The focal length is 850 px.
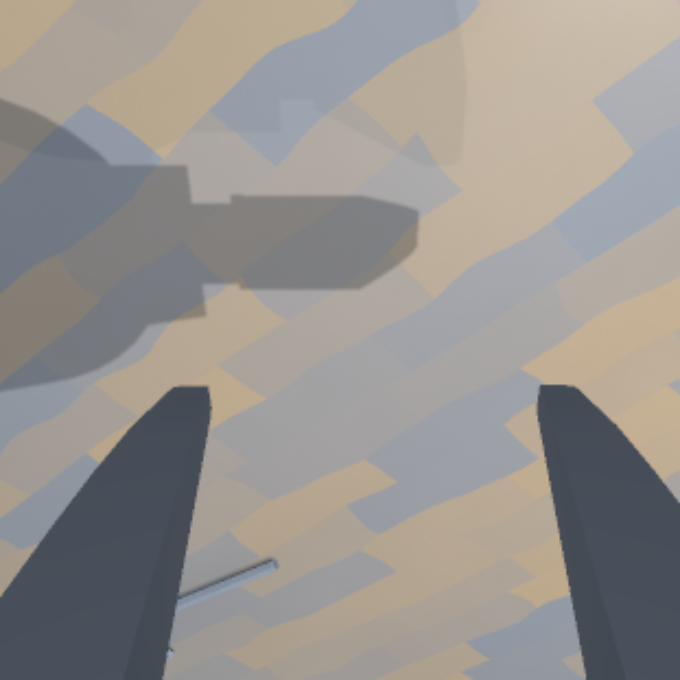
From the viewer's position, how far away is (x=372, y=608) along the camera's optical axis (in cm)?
33.2

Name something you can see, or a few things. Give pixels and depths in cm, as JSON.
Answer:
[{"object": "hex key", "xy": [224, 587], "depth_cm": 31.9}]

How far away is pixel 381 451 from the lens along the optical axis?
272mm

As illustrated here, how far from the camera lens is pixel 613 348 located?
0.784ft

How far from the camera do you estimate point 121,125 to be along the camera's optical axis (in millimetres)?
198

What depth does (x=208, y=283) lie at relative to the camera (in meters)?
0.23

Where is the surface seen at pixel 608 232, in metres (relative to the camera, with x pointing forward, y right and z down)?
(0.213, 0.068, -0.027)

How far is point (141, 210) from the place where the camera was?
21.4 cm

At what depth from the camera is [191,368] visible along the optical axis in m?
0.25

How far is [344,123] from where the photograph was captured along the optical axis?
19.5cm
